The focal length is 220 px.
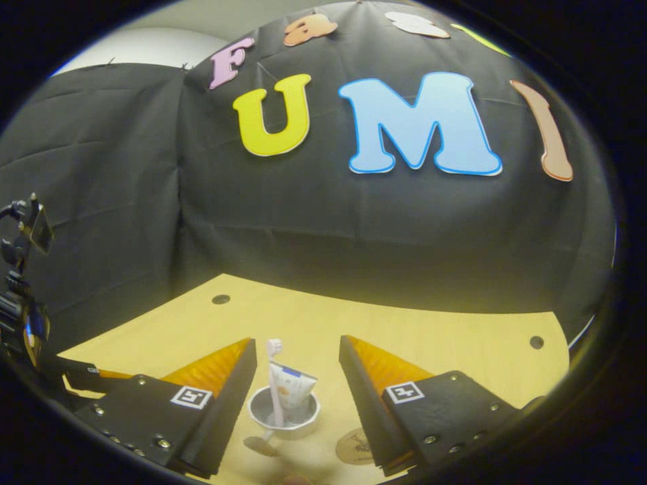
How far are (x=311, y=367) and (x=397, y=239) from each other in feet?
1.144

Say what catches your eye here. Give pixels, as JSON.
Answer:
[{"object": "pale plain wall", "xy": [159, 46]}]

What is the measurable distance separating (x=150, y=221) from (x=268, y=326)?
0.732 m

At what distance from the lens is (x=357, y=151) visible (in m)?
0.474

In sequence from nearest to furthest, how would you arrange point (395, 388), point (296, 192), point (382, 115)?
point (395, 388) → point (382, 115) → point (296, 192)

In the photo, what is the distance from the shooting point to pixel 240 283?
2.132 ft

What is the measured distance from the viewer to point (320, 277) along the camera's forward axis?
606 mm

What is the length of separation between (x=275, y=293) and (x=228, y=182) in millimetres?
458

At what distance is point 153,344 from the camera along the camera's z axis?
32.2 cm

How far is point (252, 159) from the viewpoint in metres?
0.621

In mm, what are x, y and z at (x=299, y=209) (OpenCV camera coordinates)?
(-64, -105, 588)

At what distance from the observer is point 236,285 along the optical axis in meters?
0.634

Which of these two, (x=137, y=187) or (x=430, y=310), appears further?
(x=137, y=187)

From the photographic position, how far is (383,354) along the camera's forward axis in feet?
0.373

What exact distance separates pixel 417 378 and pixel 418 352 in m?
0.328

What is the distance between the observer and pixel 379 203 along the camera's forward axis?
477 mm

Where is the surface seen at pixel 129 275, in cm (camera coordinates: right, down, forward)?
(-81.5, 15.7, 63.4)

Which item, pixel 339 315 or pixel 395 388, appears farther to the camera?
pixel 339 315
